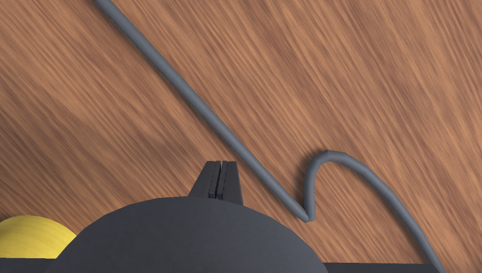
To be in line with the surface at (329, 174), the fingertips should slide 2.2 in to the right.
The tool-frame vertical offset from the gripper line to the surface at (443, 63) comes out to 1.8 in up.
The sideways correction needed to align the end effector with the surface at (443, 63) is 4.2 in to the right.
The gap between the jaw tips and the surface at (335, 91) is about 2.6 in.
Along the tool axis, the surface at (329, 174) sits beyond the tool tip by 0.8 in.
Along where the gripper points, the separation between its tips and the surface at (443, 63) is 0.8 in.
